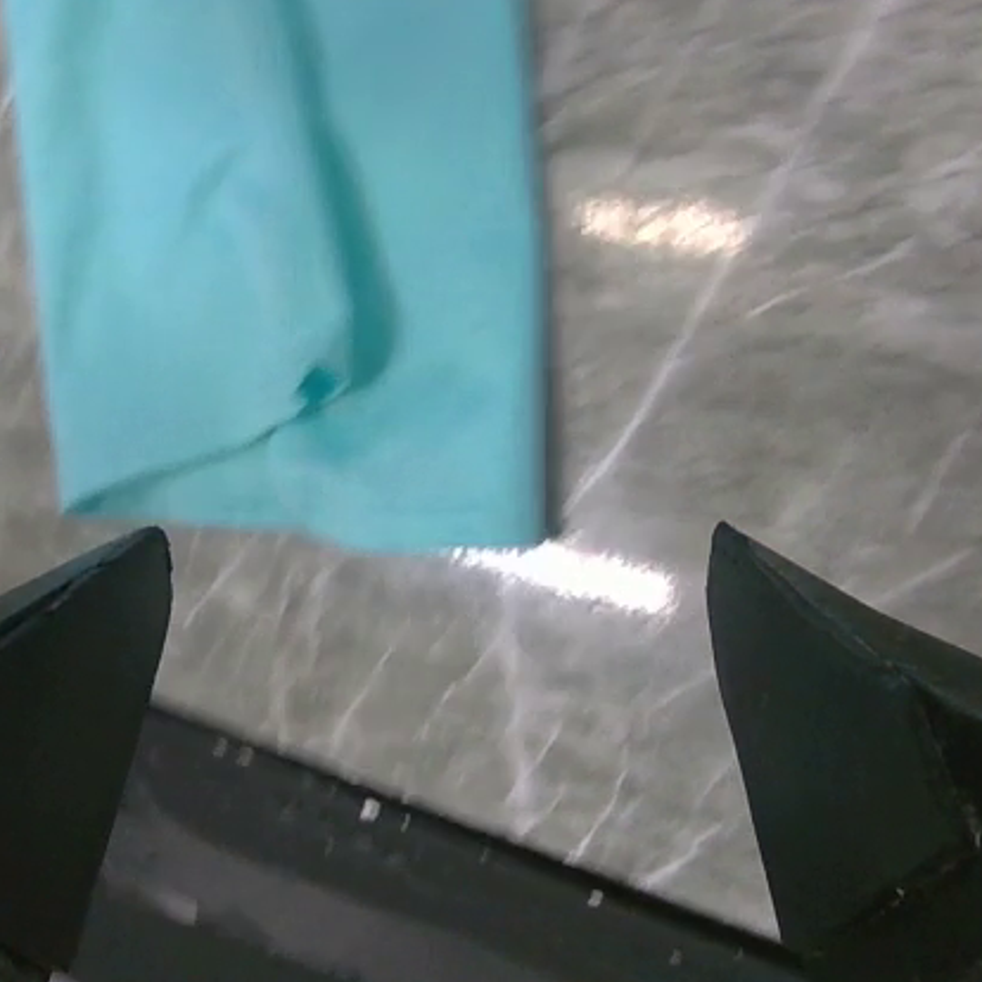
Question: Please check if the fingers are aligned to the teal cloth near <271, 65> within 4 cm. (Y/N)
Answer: N.

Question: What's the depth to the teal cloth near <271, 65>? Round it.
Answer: About 32 cm.

